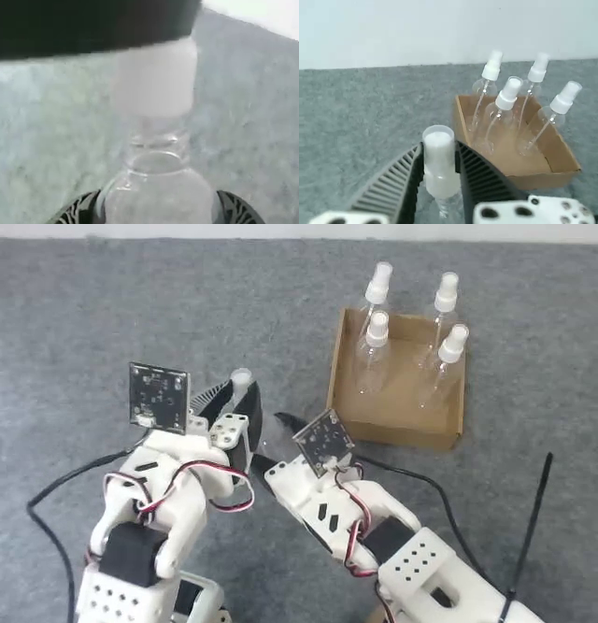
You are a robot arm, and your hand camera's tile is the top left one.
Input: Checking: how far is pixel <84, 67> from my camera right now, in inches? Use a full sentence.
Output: Looking through the camera, pixel <84, 67> is about 13.8 in away.
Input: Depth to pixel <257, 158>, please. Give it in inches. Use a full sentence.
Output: The distance between the lens and pixel <257, 158> is 10.4 in.
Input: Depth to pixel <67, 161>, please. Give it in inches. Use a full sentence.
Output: Seen from the camera, pixel <67, 161> lies at a depth of 10.7 in.
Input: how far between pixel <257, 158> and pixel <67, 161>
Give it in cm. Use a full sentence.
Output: The actual distance between pixel <257, 158> and pixel <67, 161> is close to 14.5 cm.
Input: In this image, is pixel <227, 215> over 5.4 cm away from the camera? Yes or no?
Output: yes
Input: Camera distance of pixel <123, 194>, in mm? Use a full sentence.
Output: The distance between the lens and pixel <123, 194> is 118 mm.
